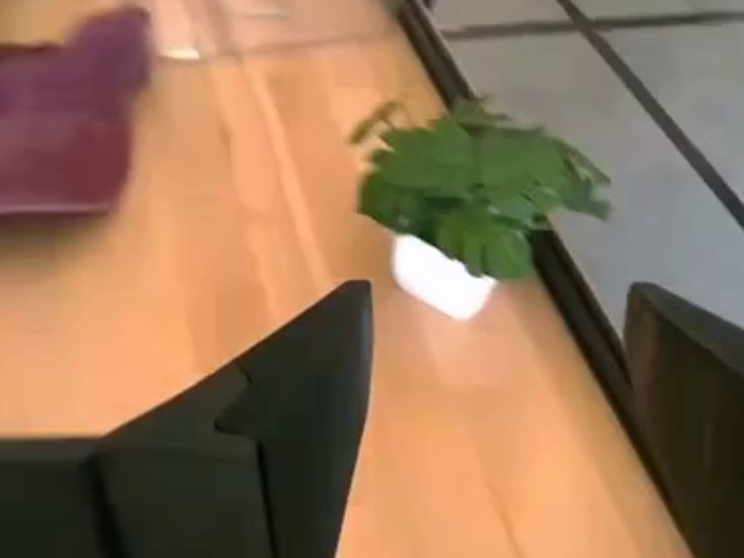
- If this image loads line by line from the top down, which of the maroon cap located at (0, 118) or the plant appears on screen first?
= the maroon cap
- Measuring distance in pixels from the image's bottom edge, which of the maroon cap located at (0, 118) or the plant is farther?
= the maroon cap
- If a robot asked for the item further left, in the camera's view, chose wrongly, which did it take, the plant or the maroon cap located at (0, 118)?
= the plant
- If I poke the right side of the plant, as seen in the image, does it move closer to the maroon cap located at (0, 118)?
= yes
